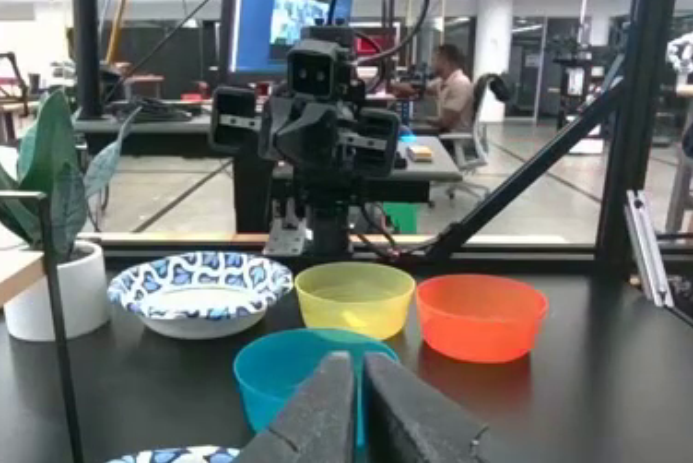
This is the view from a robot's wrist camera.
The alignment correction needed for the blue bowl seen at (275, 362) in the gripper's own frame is 3.3 cm to the left and 16.8 cm down.
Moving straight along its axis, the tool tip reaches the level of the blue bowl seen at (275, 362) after 31.6 cm.
